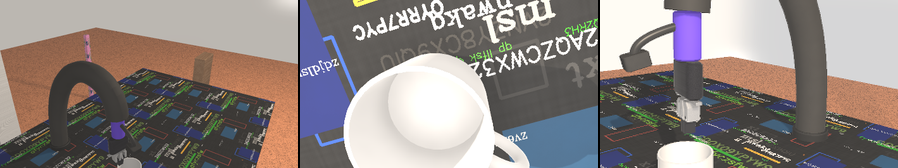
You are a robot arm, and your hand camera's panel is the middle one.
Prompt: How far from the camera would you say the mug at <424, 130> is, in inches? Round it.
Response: 9

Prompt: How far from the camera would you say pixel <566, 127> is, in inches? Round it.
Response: 9

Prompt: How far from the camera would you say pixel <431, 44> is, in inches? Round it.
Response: 8

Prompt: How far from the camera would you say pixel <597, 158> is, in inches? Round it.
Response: 9

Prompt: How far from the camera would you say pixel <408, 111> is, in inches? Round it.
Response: 9

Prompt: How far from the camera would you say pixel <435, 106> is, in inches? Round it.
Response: 9

